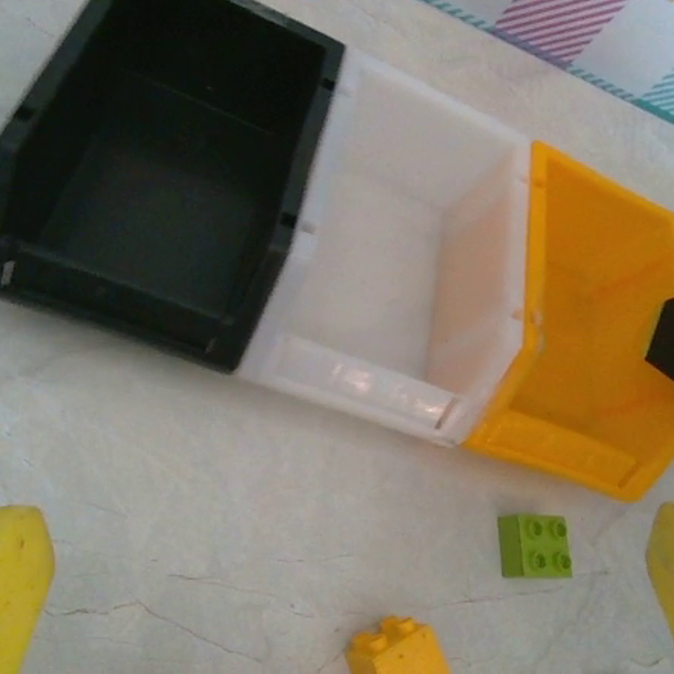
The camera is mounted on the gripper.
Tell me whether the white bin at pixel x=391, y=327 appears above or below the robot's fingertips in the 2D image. above
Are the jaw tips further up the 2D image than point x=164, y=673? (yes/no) yes
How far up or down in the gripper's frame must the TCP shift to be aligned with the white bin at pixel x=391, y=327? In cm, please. 9.3 cm down
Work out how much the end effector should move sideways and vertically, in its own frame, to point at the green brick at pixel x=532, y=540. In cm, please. 10.1 cm right; 17.9 cm down
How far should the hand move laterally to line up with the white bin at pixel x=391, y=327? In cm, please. 2.8 cm right
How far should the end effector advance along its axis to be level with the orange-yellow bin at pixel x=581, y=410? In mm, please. about 247 mm
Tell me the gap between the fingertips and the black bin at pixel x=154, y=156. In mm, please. about 288 mm
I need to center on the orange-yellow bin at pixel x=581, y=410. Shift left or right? right
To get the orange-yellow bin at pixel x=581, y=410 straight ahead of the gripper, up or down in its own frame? down
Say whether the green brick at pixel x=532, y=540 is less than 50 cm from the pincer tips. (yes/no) yes
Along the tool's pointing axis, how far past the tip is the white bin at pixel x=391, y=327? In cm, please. about 24.8 cm
